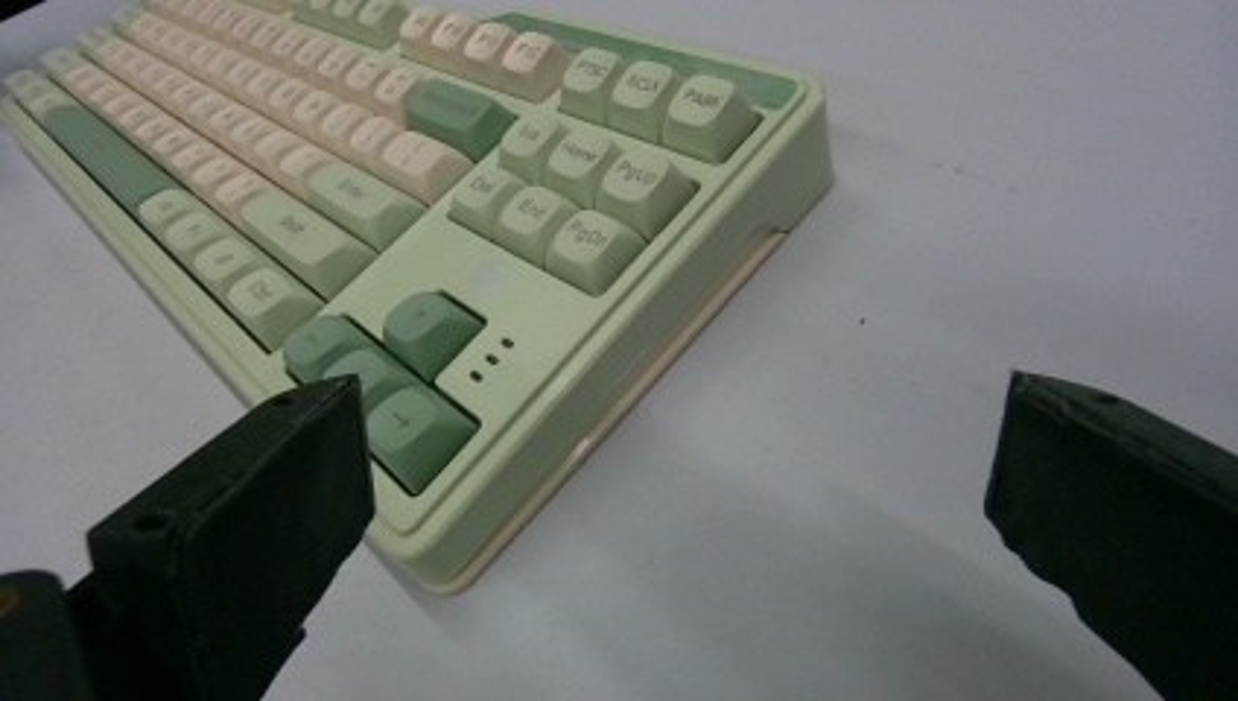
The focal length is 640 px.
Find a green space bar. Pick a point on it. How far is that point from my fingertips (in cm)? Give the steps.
Where the fingertips would meet: pixel (668, 387), depth ≈ 11.2 cm
Green space bar: pixel (106, 153), depth ≈ 23.4 cm
Ahead = object depth − fingertip depth = 23.4 − 11.2 = 12.2 cm
Right of the fingertips ≈ -19.9 cm
Down from the fingertips ≈ -8.0 cm
Straight-line distance = √(ahead² + right² + down²) = √(12.2² + (-19.9)² + (-8.0)²) = 24.7 cm
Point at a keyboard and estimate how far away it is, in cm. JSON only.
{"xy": [430, 200], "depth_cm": 17.6}
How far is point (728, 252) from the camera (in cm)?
15.7
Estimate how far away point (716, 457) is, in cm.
14.1
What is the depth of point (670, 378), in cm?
15.6
